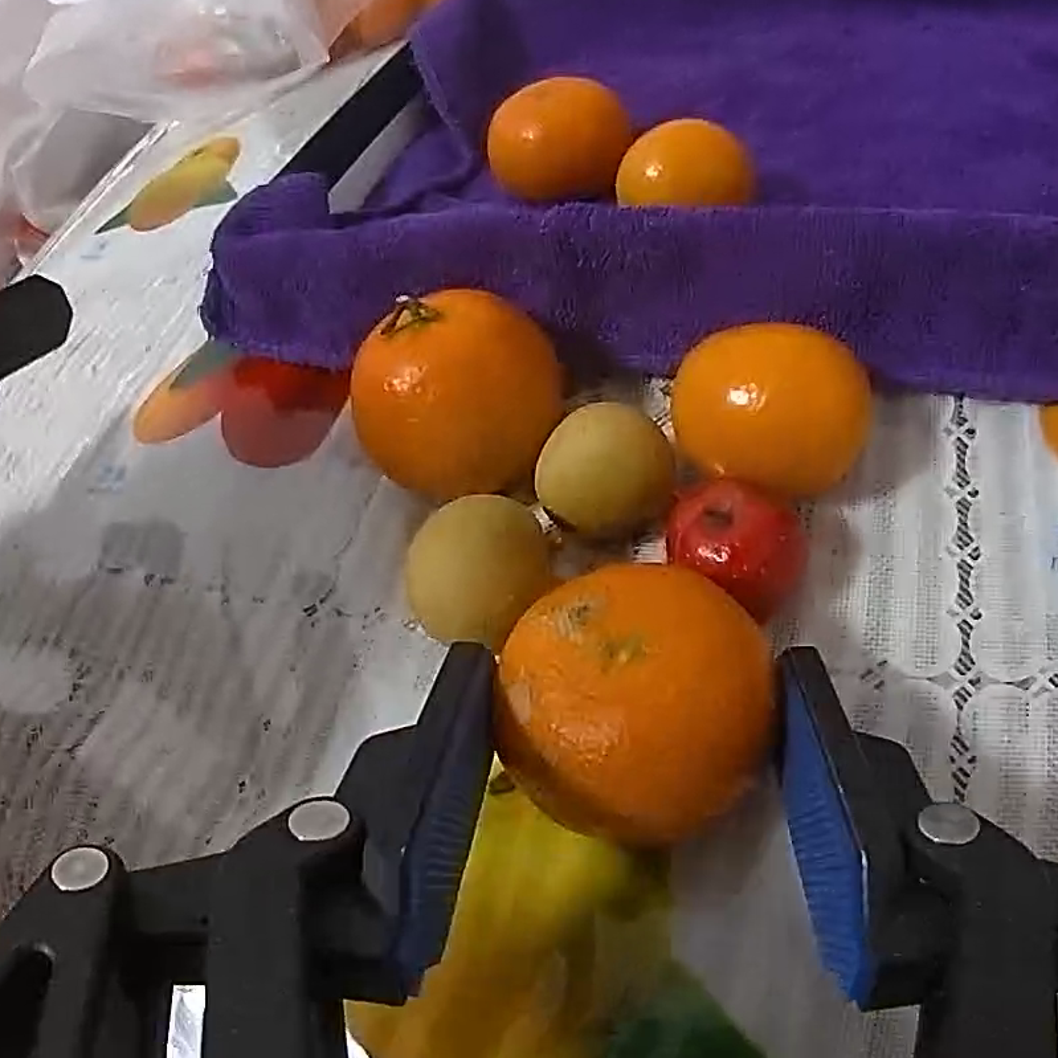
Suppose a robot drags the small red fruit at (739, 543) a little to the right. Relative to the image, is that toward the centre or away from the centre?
away from the centre
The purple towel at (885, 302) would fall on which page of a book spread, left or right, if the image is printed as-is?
right
